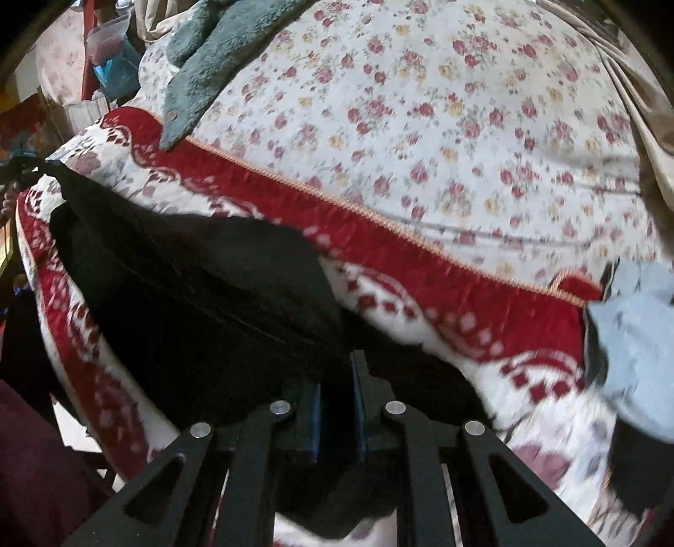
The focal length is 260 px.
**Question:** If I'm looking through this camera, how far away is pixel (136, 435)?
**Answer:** Roughly 0.184 m.

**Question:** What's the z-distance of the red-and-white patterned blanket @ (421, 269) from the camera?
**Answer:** About 0.369 m from the camera.

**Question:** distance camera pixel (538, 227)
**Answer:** About 0.286 m from the camera.

